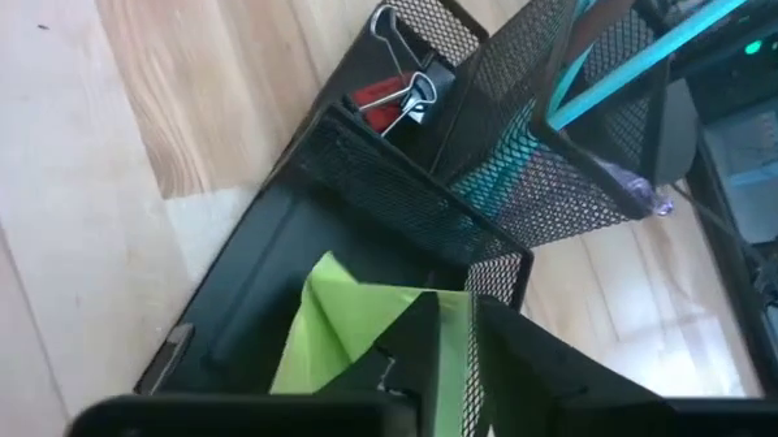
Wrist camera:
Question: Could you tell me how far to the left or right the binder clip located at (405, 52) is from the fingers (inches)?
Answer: Left 0.7 in

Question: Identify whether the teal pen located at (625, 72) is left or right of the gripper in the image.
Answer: Right

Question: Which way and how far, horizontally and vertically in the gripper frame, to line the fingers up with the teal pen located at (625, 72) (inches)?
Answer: Right 2.6 in and up 2.3 in

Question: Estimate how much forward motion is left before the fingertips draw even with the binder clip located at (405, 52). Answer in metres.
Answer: 0.149 m

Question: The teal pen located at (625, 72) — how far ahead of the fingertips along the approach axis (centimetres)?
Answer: 7.2 cm

